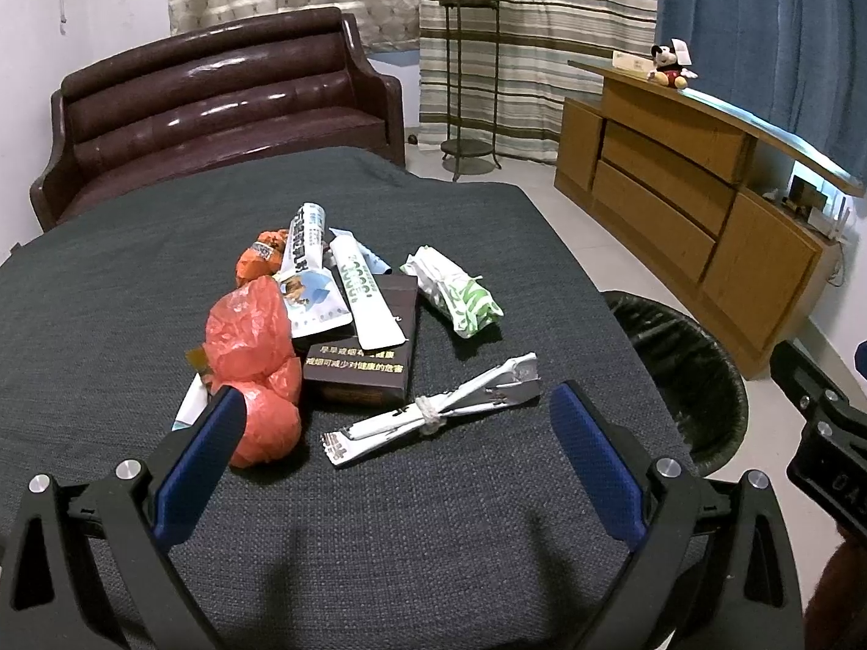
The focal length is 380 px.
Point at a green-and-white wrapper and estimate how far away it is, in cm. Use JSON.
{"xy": [456, 293], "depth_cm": 20.6}
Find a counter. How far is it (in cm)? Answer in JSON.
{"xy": [86, 314], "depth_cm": 24.4}
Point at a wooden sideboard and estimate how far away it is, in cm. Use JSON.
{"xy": [697, 217], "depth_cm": 86.7}
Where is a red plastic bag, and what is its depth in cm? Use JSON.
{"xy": [254, 363], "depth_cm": 15.3}
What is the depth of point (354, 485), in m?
0.15
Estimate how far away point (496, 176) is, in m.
1.83
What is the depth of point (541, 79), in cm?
167.4
